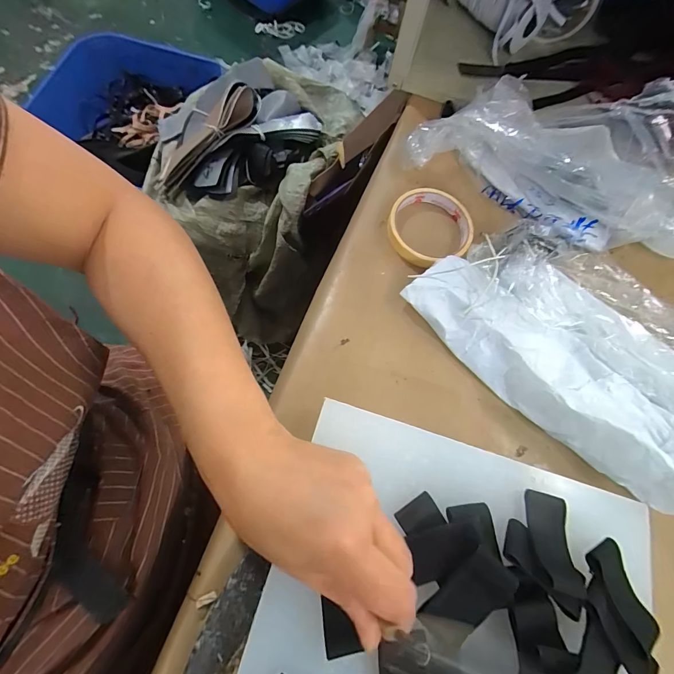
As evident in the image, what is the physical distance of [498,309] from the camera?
0.317 metres

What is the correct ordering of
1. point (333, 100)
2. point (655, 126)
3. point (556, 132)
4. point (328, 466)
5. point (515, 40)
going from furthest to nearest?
1. point (333, 100)
2. point (515, 40)
3. point (556, 132)
4. point (655, 126)
5. point (328, 466)

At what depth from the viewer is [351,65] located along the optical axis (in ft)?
4.839

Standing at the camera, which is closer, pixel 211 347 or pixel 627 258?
pixel 211 347

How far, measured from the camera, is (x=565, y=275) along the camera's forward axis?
0.341 m

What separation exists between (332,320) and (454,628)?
0.237 m

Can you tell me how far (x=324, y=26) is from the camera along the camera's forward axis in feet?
5.136

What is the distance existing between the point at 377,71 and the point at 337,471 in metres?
1.710

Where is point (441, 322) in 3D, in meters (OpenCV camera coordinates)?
(0.093, -0.013, 0.325)

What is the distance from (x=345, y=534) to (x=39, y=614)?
25.8 centimetres

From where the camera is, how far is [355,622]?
18.6cm

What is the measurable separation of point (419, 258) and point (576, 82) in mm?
354

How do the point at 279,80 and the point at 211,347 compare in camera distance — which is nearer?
the point at 211,347

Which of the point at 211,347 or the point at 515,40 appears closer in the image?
the point at 211,347

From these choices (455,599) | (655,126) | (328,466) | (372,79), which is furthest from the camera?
(372,79)

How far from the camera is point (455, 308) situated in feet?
1.058

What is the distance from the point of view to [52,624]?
257 mm

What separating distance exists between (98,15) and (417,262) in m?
1.819

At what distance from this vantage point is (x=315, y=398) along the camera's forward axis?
12.23 inches

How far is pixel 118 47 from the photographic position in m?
1.228

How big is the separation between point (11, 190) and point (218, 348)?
143mm

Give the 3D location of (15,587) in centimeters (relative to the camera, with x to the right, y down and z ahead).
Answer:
(-19.1, 14.9, 21.5)

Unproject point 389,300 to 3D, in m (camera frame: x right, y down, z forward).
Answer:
(0.050, -0.035, 0.346)
